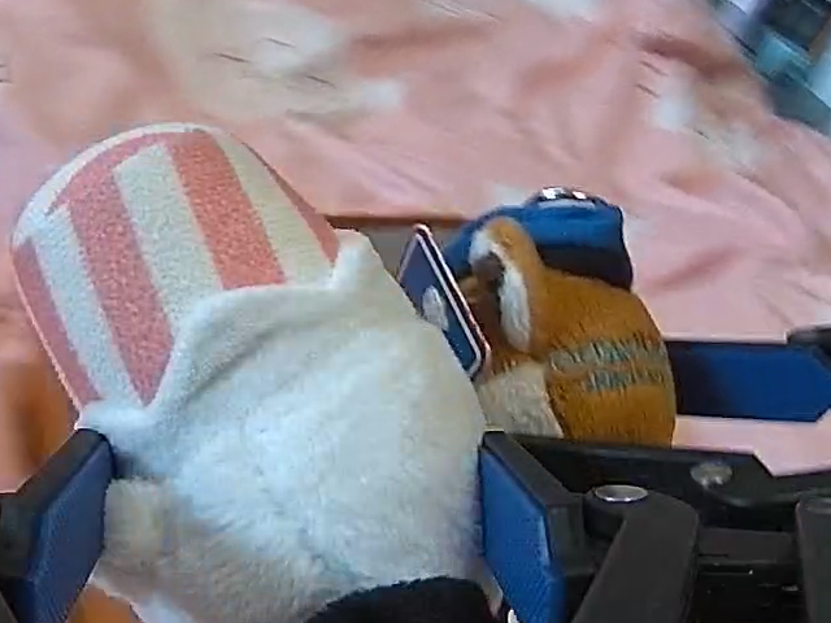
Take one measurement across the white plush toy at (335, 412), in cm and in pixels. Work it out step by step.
True span ~ 5.2 cm
Opposite edges: (119, 469), (466, 379)
Span in the image = sqrt((466 - 119)**2 + (469 - 379)**2) = 358 px
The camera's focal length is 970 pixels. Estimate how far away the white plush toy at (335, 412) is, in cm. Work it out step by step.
Depth = focal length * true span / span in the image = 970 * 5.2 / 358 = 14.1 cm
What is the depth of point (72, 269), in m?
0.150
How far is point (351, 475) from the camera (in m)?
0.127
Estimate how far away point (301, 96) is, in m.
0.776
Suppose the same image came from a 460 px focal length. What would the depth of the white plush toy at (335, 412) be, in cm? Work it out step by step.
Depth = focal length * true span / span in the image = 460 * 5.2 / 358 = 6.7 cm
